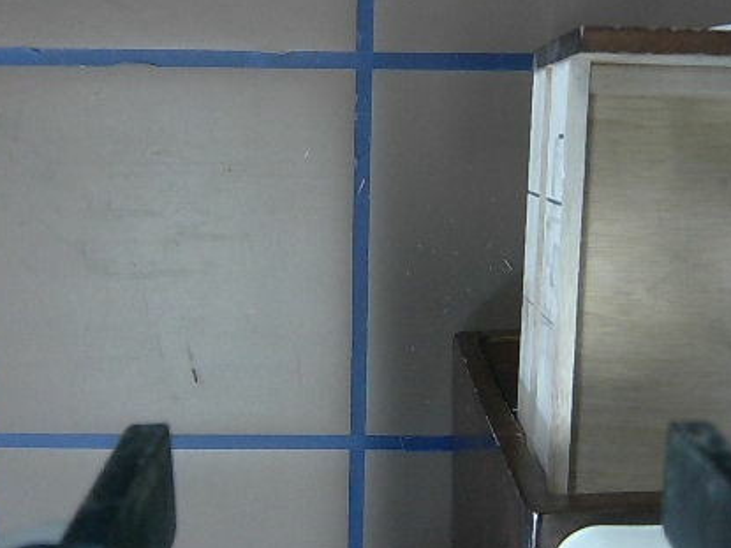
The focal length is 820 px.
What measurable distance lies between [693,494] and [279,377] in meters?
0.399

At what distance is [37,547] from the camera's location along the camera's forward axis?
10.5 centimetres

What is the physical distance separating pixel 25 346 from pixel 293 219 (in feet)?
0.603

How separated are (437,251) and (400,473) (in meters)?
0.146

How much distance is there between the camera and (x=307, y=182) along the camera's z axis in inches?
19.17

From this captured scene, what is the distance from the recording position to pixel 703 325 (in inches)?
14.90

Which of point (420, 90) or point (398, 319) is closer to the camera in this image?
point (420, 90)

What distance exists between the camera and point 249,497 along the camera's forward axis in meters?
0.535

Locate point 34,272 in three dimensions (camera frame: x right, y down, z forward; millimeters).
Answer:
(-200, -1, 497)

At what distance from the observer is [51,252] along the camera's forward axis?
495 millimetres

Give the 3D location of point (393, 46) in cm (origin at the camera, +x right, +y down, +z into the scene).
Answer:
(1.6, -13.1, 46.9)

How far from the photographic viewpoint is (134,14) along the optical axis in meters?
0.462

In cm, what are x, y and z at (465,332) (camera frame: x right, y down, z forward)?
(6.1, 3.5, 50.8)

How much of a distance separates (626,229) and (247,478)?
0.957ft

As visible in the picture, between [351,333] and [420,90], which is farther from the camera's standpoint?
[351,333]

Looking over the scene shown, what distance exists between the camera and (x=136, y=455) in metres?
0.132

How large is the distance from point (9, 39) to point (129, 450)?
1.328 ft

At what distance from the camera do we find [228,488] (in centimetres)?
53.3

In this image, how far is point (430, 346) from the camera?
1.680ft

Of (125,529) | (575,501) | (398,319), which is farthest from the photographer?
(398,319)

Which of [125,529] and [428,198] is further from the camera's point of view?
[428,198]

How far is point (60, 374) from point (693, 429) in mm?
447

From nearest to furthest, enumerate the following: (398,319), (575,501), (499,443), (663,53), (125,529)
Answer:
1. (125,529)
2. (663,53)
3. (575,501)
4. (499,443)
5. (398,319)
